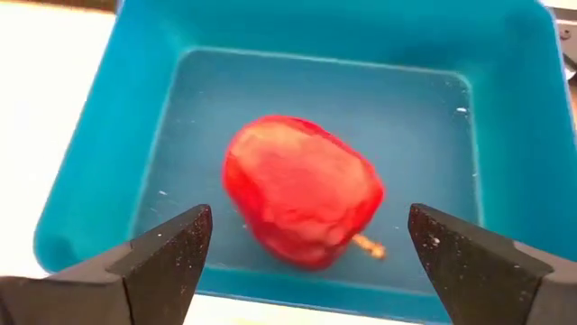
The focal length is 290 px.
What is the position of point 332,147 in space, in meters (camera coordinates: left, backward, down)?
(-0.023, -0.150, -0.008)

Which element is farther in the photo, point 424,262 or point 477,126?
point 477,126

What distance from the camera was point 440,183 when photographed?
209mm

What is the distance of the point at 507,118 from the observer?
204 millimetres

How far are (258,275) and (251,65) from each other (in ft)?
0.543

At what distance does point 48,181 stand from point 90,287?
216 millimetres

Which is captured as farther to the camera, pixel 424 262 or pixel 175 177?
pixel 175 177

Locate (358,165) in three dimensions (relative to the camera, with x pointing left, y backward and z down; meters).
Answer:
(-0.036, -0.147, 0.001)

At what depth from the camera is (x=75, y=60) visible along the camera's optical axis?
0.812ft

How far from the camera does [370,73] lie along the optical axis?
0.240 meters

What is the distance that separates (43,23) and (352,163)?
30.7cm

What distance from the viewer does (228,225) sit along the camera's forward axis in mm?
200

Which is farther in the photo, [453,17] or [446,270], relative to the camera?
[453,17]

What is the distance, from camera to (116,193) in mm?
192

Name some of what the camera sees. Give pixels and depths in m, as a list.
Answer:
- tray [136, 118]: 0.209 m
- apple [302, 190]: 0.143 m

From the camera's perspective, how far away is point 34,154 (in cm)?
21.9

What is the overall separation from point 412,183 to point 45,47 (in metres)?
0.326

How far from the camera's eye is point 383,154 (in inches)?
8.52
